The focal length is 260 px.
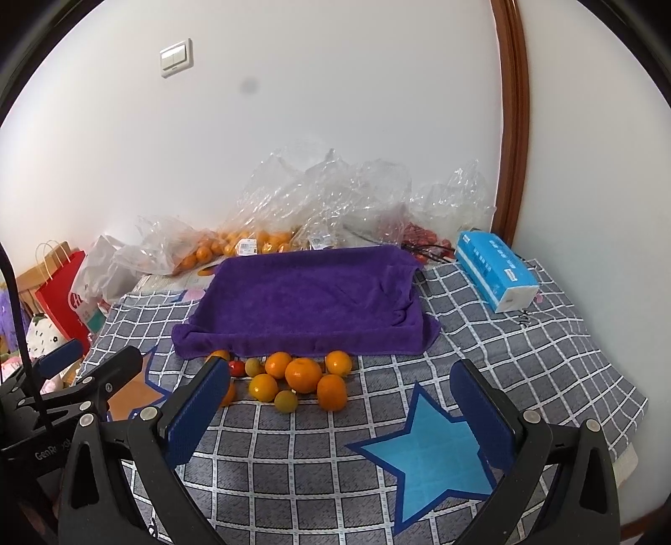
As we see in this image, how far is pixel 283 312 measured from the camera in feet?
1.300

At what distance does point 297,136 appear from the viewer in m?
0.494

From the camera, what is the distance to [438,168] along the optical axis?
54.7cm

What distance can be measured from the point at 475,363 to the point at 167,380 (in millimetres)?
421

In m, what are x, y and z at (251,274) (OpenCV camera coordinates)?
(-0.167, -0.020, 0.468)

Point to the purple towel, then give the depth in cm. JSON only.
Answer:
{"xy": [306, 302], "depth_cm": 41.0}

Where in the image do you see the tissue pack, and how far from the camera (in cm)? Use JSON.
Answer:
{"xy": [495, 271], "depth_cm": 34.6}

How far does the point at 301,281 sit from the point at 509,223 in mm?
568

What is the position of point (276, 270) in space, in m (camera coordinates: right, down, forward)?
(-0.121, -0.028, 0.477)

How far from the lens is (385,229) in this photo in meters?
0.476

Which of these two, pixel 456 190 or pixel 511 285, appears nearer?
pixel 511 285

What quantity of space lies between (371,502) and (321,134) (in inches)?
24.59

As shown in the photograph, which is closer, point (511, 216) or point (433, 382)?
point (433, 382)

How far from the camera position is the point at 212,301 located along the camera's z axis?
1.290ft

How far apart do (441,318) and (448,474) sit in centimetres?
22.9

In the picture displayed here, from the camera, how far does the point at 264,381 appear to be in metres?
0.273

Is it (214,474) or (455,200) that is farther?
(455,200)

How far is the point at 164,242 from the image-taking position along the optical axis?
41.7cm

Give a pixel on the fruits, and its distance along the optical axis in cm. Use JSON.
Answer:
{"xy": [294, 377], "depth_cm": 27.5}

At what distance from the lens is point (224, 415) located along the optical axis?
259mm
